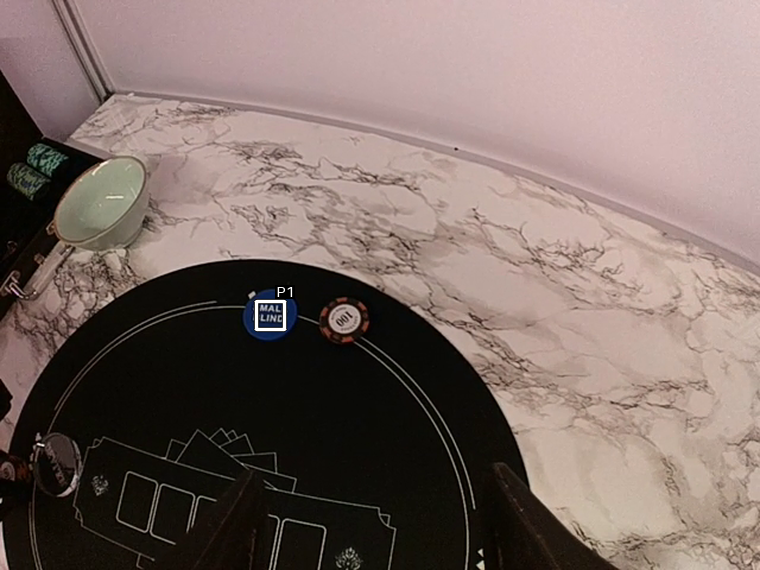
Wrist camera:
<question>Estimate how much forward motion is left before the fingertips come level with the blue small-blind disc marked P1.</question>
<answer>9.4 inches</answer>
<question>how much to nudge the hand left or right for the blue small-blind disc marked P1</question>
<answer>left by 3.4 inches</answer>
